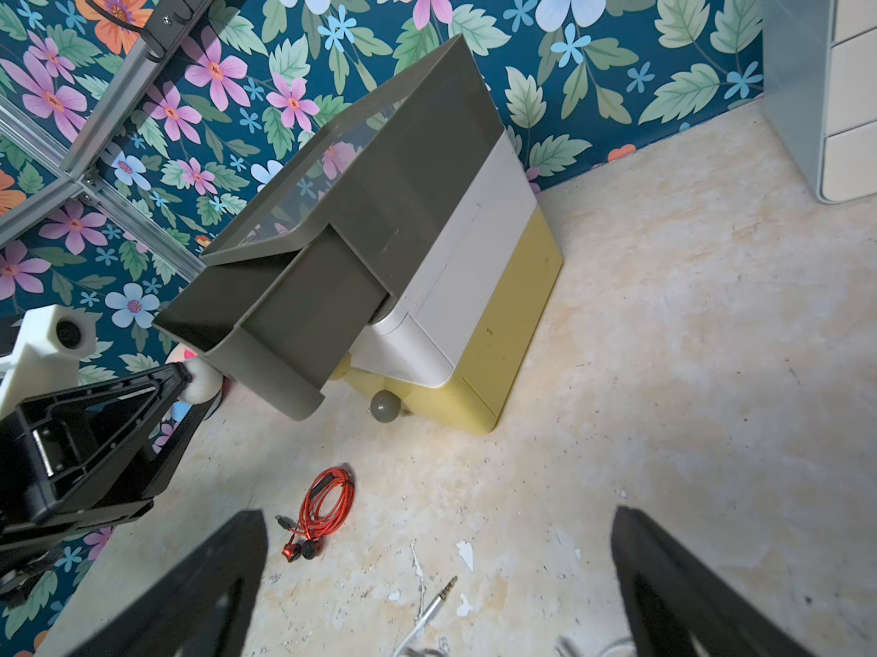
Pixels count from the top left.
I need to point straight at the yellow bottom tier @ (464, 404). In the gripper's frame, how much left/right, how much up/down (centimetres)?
right: 2.6 centimetres, down: 9.3 centimetres
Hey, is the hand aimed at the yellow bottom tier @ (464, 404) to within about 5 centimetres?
no
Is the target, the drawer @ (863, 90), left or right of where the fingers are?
right
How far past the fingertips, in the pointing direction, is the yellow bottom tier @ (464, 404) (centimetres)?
16.4 centimetres
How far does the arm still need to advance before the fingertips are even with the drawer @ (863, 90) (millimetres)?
192 millimetres
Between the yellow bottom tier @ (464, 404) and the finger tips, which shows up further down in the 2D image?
the finger tips
